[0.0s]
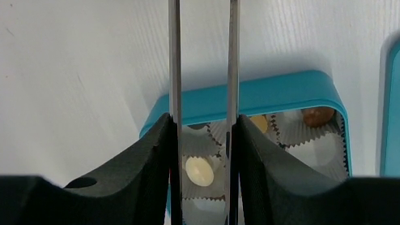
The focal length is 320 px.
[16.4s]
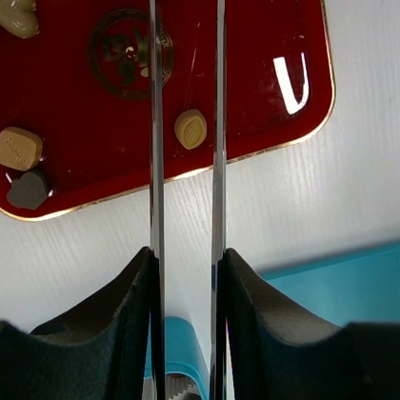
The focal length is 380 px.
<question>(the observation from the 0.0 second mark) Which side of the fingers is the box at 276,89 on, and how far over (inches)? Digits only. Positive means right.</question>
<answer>+2.4</answer>
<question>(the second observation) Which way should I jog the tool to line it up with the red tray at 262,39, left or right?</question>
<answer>right</answer>
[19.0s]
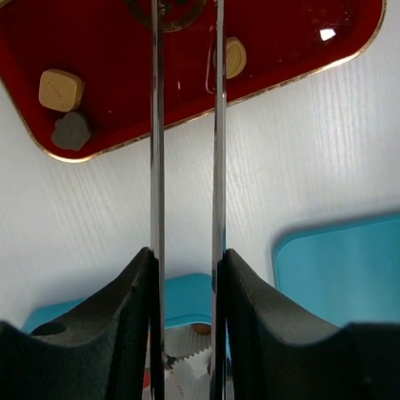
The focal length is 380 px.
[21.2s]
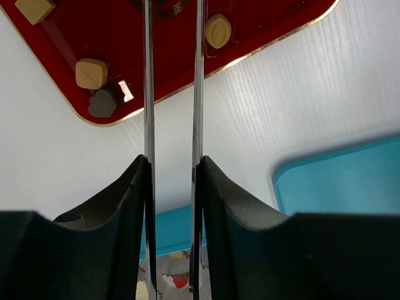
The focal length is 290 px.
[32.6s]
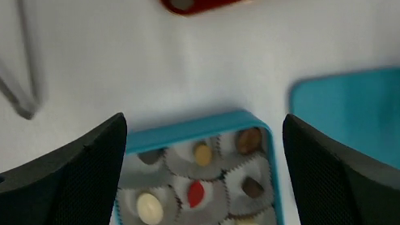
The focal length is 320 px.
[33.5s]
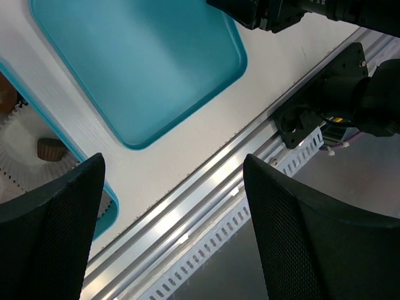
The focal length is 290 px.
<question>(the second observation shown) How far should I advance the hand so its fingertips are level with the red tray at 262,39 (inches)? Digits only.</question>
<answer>6.3</answer>
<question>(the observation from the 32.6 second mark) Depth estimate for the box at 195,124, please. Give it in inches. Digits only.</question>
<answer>14.4</answer>
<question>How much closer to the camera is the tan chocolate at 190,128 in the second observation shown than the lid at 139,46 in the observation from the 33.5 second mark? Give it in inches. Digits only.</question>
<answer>1.9</answer>
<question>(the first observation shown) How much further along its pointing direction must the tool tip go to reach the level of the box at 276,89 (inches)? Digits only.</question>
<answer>3.7</answer>
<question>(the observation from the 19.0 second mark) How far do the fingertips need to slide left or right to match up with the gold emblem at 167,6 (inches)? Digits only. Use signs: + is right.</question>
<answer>-0.5</answer>
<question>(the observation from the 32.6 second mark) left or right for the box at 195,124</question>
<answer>left</answer>
